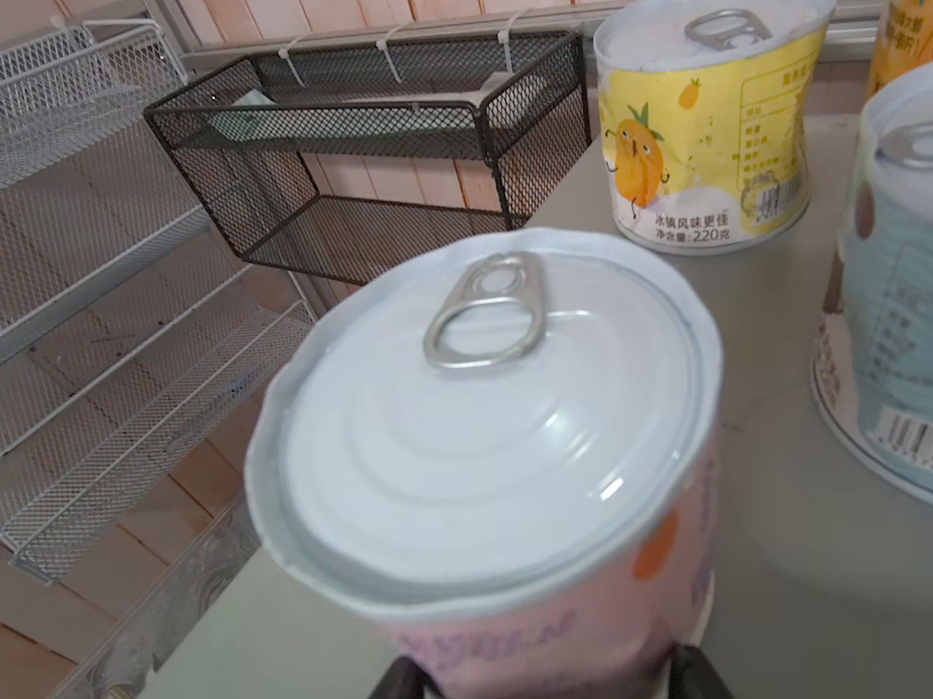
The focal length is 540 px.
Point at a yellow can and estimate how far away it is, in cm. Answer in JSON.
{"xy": [709, 50], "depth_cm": 16.1}
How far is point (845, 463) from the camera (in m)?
0.128
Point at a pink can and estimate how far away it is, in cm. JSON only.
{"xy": [484, 451], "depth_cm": 7.5}
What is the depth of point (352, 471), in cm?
7.9
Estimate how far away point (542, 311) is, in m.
0.091
